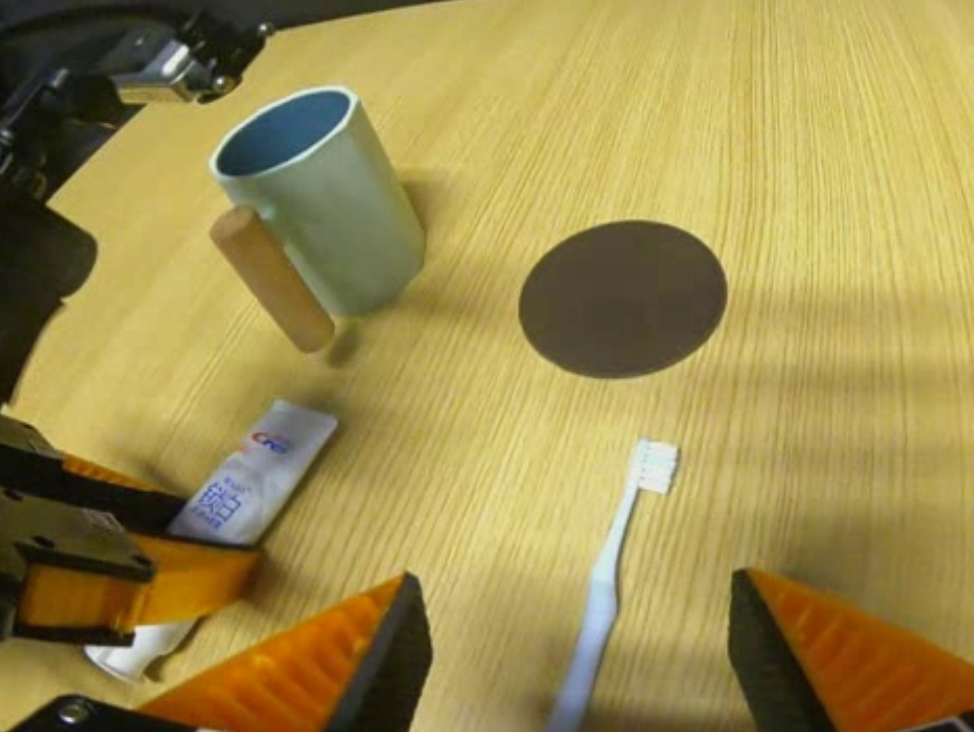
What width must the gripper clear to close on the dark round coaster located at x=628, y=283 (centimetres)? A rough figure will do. 9 cm
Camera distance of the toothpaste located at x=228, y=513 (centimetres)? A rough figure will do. 22 cm
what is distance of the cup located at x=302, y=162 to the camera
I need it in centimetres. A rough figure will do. 24 cm
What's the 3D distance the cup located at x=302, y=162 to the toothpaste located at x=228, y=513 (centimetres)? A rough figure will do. 16 cm
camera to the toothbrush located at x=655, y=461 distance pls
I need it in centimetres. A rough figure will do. 21 cm
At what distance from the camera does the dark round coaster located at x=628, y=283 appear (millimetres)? 273 mm
